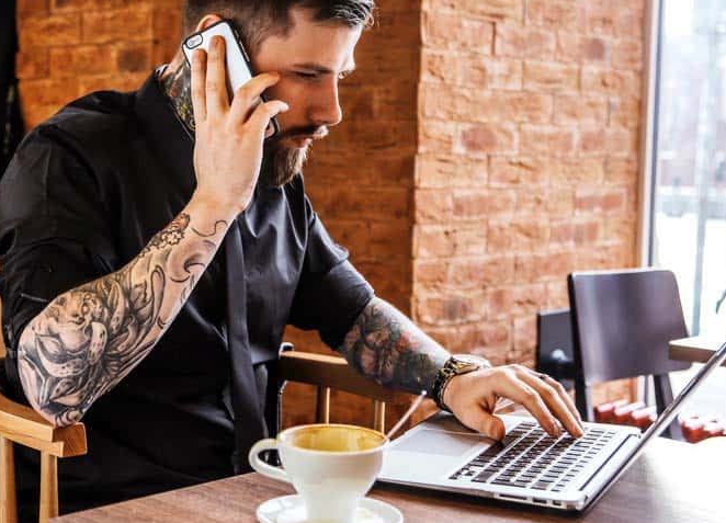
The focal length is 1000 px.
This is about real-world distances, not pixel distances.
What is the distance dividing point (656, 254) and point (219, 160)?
2.10 metres

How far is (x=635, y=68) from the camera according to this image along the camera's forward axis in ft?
9.54

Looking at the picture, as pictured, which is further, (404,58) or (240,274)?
(404,58)

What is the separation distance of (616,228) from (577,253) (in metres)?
0.21

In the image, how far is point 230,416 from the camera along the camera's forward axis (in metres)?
1.42

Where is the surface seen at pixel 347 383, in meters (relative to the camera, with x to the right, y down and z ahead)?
(-0.02, 0.19, 1.53)

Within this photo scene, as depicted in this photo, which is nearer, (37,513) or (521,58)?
(37,513)

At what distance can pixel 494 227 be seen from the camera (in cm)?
253

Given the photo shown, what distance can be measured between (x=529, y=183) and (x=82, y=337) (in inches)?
67.0

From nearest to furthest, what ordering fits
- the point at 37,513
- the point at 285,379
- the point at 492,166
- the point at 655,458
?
the point at 655,458
the point at 37,513
the point at 285,379
the point at 492,166

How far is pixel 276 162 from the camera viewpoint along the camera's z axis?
1440 millimetres

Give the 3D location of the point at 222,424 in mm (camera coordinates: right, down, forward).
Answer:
(-197, 229, 1405)

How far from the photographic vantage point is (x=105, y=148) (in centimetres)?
135

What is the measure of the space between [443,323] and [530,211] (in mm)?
436

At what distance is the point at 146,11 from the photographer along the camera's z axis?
254 cm

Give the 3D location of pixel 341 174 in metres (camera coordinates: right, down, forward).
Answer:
(-0.05, -0.21, 2.47)

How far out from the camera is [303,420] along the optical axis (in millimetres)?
2620

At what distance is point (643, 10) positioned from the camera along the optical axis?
2.91 metres

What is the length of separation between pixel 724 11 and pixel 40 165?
2.13 meters

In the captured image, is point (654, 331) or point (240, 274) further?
point (654, 331)

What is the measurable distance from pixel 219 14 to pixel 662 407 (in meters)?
1.27

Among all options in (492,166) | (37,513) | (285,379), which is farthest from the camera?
(492,166)

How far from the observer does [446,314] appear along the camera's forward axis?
2.42m
